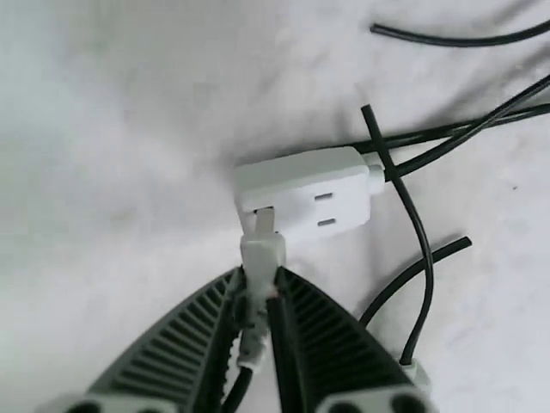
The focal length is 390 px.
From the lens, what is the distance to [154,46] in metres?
0.142

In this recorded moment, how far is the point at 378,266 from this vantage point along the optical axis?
0.618 ft

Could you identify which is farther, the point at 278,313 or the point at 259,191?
the point at 259,191

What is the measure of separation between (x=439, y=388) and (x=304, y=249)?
0.402ft

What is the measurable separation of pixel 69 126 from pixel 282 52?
86 mm

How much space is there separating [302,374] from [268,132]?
10.0 cm

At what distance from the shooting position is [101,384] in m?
0.082

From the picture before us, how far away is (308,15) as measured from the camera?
0.146 metres

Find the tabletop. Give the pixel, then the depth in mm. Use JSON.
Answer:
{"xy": [103, 128], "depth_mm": 149}

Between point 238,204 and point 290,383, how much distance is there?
74mm

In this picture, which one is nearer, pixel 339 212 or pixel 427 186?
pixel 339 212

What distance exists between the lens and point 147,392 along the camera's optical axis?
0.080 meters

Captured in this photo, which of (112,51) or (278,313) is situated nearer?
(278,313)

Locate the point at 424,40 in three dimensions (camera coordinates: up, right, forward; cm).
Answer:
(6.5, 5.9, 15.3)

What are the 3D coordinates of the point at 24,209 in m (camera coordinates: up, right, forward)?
(-0.001, -0.099, 0.155)

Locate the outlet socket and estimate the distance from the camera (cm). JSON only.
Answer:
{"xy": [309, 185], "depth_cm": 14.3}

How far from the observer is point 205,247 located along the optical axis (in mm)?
172

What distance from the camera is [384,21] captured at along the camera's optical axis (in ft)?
0.496

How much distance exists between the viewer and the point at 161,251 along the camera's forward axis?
0.556ft
